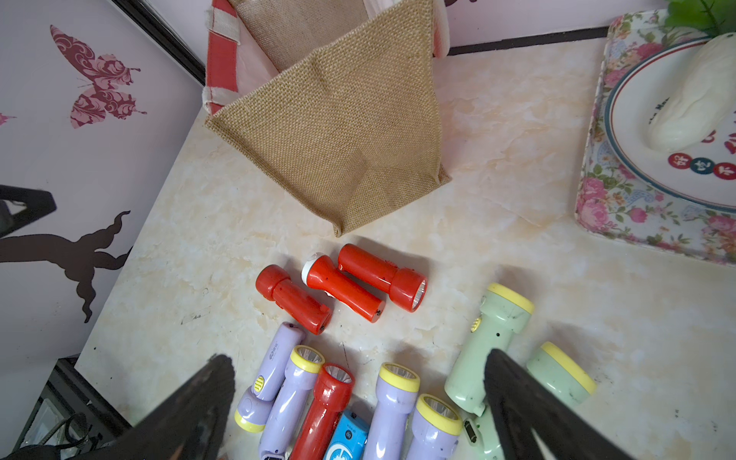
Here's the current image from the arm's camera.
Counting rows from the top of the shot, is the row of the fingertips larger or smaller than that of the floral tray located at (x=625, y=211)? larger
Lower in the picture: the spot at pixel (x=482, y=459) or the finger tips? the spot at pixel (x=482, y=459)
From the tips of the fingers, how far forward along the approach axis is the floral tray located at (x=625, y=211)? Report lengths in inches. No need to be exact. 8 in
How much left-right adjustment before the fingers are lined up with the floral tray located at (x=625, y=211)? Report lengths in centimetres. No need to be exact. right: 29 cm
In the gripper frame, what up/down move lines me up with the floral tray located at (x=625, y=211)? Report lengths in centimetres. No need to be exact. down: 3 cm
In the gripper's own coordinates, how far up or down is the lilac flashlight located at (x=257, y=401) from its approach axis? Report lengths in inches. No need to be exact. down: 10 in
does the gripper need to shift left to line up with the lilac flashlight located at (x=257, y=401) yes
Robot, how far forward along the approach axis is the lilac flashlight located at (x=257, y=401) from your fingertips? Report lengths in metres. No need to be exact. 0.14 m
